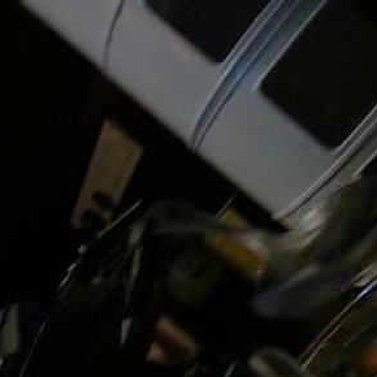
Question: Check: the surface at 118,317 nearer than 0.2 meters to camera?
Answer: Yes.

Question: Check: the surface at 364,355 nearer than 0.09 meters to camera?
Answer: No.

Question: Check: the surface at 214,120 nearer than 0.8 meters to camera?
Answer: Yes.

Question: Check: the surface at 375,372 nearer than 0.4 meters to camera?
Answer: Yes.

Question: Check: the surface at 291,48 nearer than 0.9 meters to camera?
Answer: Yes.

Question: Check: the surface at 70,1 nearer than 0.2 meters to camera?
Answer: No.

